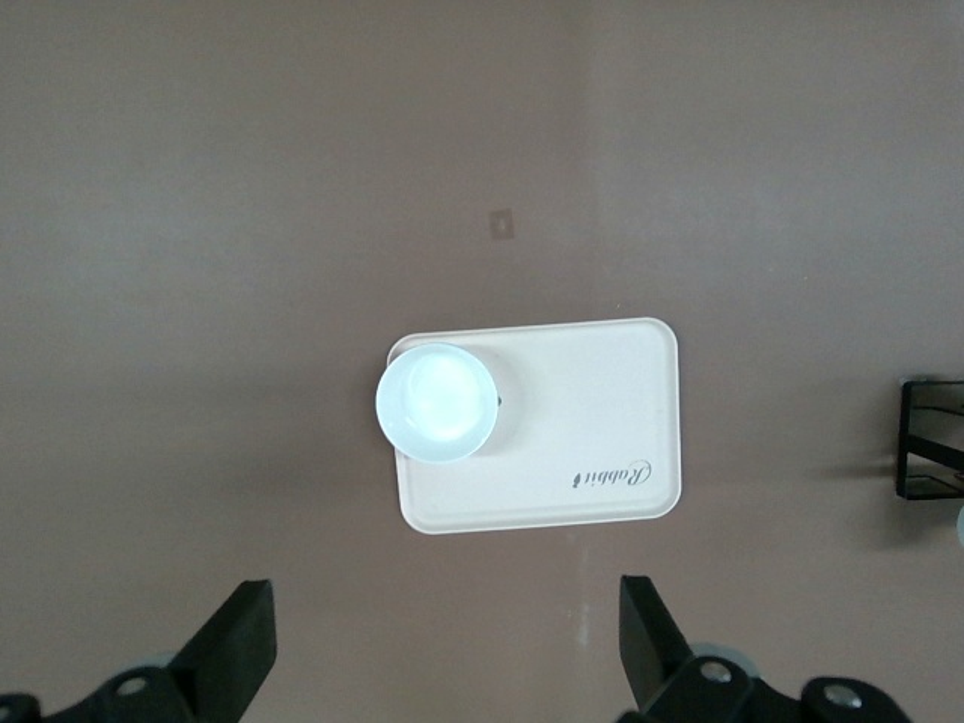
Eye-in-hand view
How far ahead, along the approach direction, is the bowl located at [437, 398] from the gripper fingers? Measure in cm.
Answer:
44.6 cm or so.
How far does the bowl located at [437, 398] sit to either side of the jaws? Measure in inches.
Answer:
Roughly 1.6 in left.
